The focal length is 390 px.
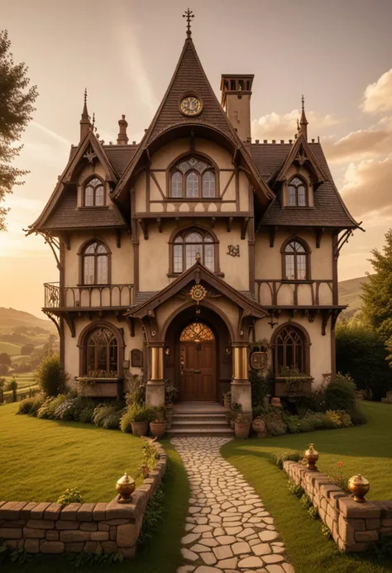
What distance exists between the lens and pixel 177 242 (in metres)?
17.5

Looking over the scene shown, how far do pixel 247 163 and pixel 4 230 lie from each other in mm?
10034

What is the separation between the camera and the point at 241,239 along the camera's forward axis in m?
17.3

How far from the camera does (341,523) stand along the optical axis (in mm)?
6258

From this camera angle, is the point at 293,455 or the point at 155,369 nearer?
the point at 293,455

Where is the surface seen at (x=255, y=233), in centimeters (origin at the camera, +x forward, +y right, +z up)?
(1900, 289, 256)

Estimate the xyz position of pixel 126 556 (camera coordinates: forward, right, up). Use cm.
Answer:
(615, -109, -422)

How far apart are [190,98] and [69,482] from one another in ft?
50.6

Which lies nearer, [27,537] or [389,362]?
[27,537]

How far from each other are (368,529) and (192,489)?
165 inches

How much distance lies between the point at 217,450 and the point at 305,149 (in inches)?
545

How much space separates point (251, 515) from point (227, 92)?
20.4m

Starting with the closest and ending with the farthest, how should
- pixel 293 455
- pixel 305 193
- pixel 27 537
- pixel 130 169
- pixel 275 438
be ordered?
pixel 27 537, pixel 293 455, pixel 275 438, pixel 130 169, pixel 305 193

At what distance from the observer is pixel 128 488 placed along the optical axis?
6.45 metres

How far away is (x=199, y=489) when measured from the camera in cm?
924

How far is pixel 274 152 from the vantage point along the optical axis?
21.3 m

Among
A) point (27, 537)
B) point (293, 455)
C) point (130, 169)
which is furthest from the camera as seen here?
point (130, 169)

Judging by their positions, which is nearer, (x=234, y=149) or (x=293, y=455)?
(x=293, y=455)

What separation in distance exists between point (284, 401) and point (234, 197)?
9585mm

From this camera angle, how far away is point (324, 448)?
11.9 meters

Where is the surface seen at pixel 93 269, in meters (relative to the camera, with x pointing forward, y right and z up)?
(19.08, -4.99, 0.80)

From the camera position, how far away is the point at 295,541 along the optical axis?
21.7 feet

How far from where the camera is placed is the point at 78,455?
11.1m
